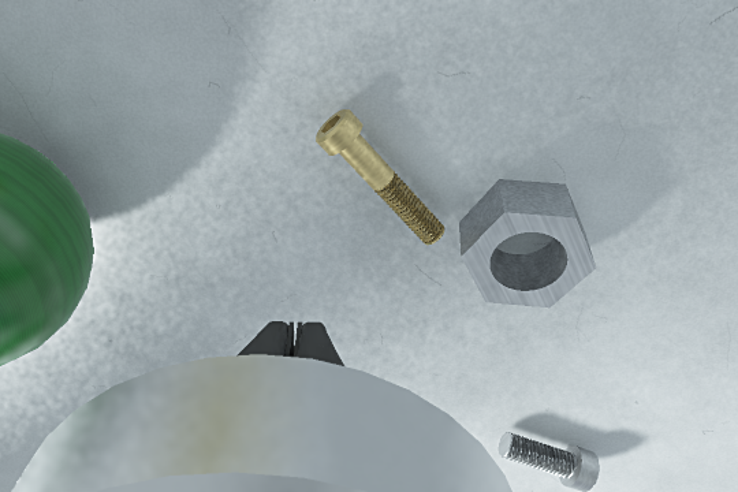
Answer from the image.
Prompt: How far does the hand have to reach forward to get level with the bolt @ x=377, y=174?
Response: Approximately 3.7 cm.

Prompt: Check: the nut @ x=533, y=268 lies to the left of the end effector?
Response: No.

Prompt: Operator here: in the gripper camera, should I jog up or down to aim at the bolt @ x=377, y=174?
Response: Up.

